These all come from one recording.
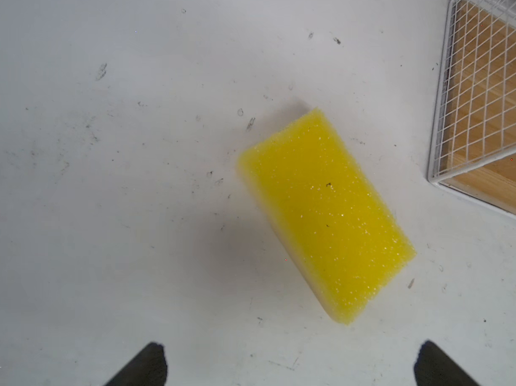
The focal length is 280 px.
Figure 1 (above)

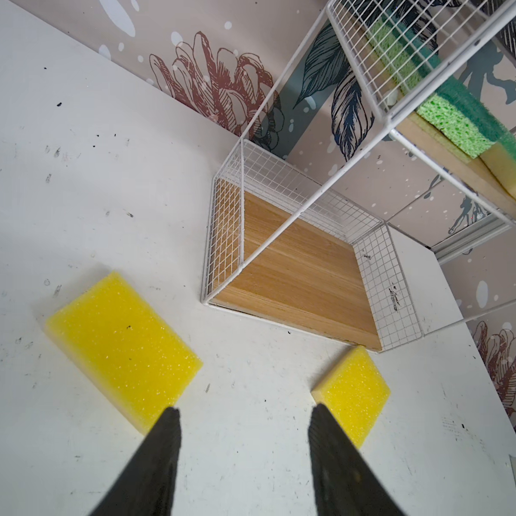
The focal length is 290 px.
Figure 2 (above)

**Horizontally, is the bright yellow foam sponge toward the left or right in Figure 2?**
left

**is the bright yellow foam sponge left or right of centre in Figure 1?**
right

